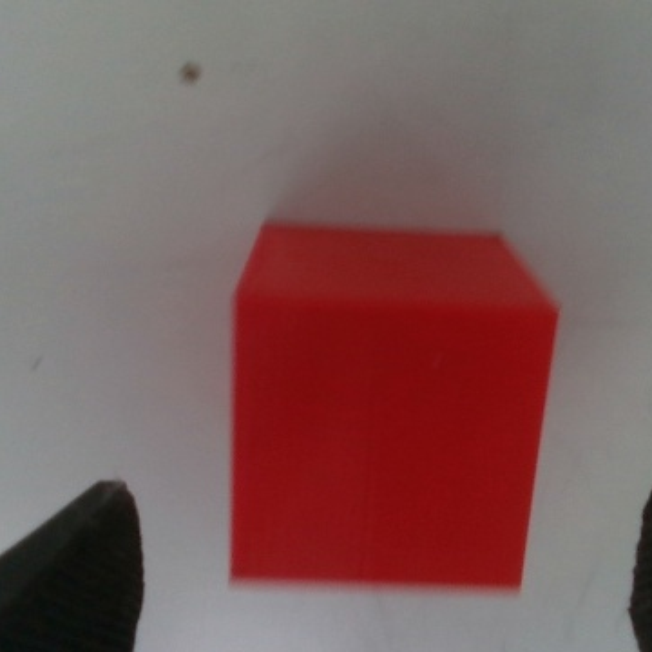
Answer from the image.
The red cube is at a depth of 13.4 centimetres.
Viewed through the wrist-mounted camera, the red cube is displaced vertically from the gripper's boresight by 0.9 centimetres up.
